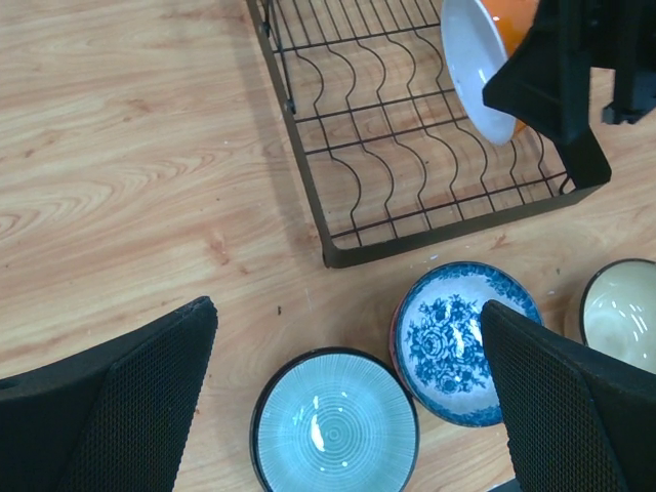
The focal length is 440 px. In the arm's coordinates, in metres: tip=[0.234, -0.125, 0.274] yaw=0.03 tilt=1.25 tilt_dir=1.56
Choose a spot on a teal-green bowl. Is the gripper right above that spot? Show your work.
Teal-green bowl: pixel (333, 422)
Spot straight below the gripper: (320, 368)
Error right in the picture ≈ 0.013 m
Error up in the picture ≈ -0.036 m
Picture right, in the arm's axes = (cos(yaw), sin(yaw)) = (cos(0.03), sin(0.03)) = (1.000, 0.030)
Picture up, in the arm's axes = (-sin(yaw), cos(yaw)) = (-0.030, 1.000)
Move = error right × picture right + error up × picture up = 0.013 × (1.000, 0.030) + (-0.036) × (-0.030, 1.000) = (0.014, -0.036) m
Goal = tip + move = (0.234, -0.125) + (0.014, -0.036) = (0.248, -0.161) m
Distance to move = √(0.014² + (-0.036)²) = 0.039 m
Lined up (within 0.02 m)? 0.039 ≥ 0.02, so no
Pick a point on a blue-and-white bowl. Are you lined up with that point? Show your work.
Blue-and-white bowl: pixel (436, 338)
Spot straight below the gripper: (320, 368)
Error right in the picture ≈ 0.096 m
Error up in the picture ≈ 0.030 m
Picture right, in the arm's axes = (cos(yaw), sin(yaw)) = (cos(0.03), sin(0.03)) = (1.000, 0.030)
Picture up, in the arm's axes = (-sin(yaw), cos(yaw)) = (-0.030, 1.000)
Move = error right × picture right + error up × picture up = 0.096 × (1.000, 0.030) + 0.030 × (-0.030, 1.000) = (0.095, 0.033) m
Goal = tip + move = (0.234, -0.125) + (0.095, 0.033) = (0.329, -0.092) m
Distance to move = √(0.095² + 0.033²) = 0.101 m
Lined up (within 0.02 m)? 0.101 ≥ 0.02, so no
